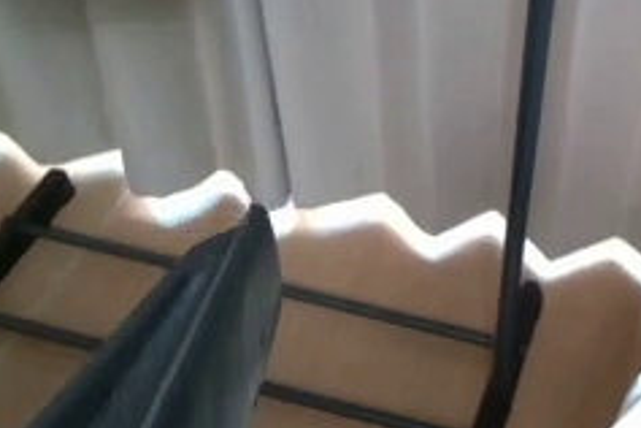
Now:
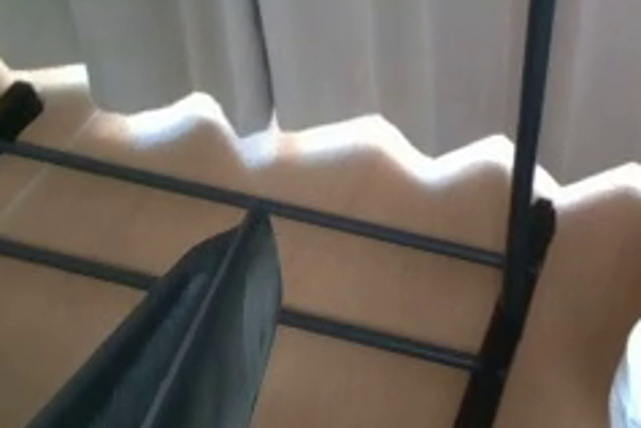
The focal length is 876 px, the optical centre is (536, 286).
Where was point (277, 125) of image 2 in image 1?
[292, 204]
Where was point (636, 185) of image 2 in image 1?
[619, 260]
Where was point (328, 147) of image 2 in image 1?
[338, 224]
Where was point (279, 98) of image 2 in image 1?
[295, 180]
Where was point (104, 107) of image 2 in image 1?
[135, 190]
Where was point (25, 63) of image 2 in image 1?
[53, 157]
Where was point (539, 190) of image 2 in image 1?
[528, 268]
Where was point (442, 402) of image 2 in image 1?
out of view
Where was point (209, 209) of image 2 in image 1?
hidden
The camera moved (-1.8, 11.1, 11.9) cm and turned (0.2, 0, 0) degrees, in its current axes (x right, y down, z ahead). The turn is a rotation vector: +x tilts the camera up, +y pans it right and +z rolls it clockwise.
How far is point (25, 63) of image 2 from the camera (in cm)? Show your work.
Match in image 1: (53, 157)
Lens distortion: too large to triangulate
Depth by eye ≈ 124.0 cm
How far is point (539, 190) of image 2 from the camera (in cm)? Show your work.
Match in image 1: (528, 268)
Lens distortion: small
Corrected for the turn = (528, 268) rotated by (-0.2, 0, 0) degrees = (528, 271)
Parallax in y = 271 − 190 = 81 px
Pixels from centre = 271 − 286 = -15 px
Depth = (focal length × move down − pixels from centre × move ahead) ÷ parallax = (876 × 11.1 − (-15) × 11.9) ÷ 81 = (9723.6 − (-178.5)) ÷ 81 = 9902.1 ÷ 81 = 122.2 cm
